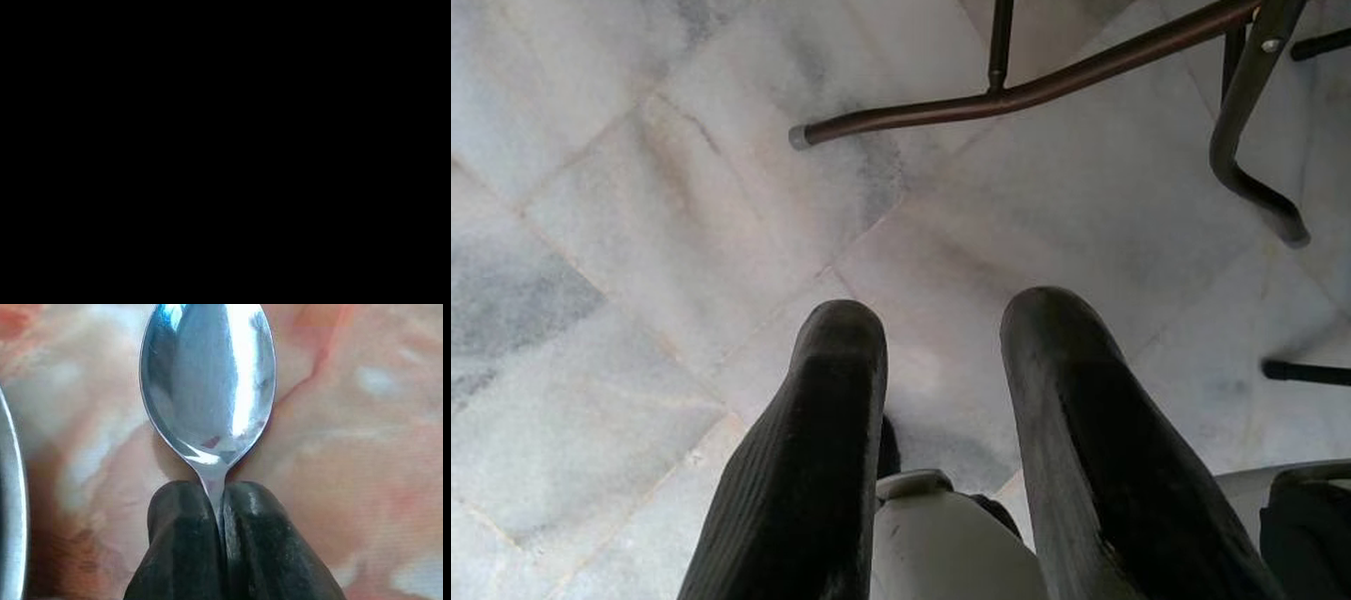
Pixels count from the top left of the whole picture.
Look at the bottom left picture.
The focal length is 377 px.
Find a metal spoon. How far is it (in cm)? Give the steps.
Location: (207, 365)
Edge pixels: (146, 406), (271, 406)
Apparent size = 271 - 146 = 125 px
Physical size ≈ 4.0 cm
Depth = focal length * physical size / apparent size = 377 * 4.0 / 125 = 12.1 cm
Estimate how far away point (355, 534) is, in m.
0.11
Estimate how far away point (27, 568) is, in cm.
7.7
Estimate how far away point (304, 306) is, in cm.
13.7
